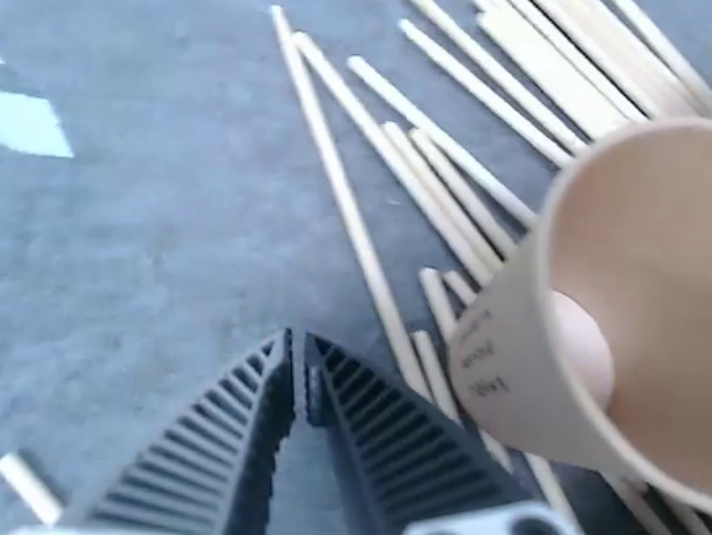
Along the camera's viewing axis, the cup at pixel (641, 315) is 18 centimetres out.
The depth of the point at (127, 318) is 19 centimetres.
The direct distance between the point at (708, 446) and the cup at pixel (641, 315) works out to 5 centimetres.
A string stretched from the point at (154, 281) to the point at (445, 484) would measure 13 centimetres.
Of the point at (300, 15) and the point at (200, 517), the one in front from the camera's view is the point at (200, 517).
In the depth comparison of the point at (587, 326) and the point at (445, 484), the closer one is the point at (445, 484).
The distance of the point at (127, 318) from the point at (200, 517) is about 12 centimetres.
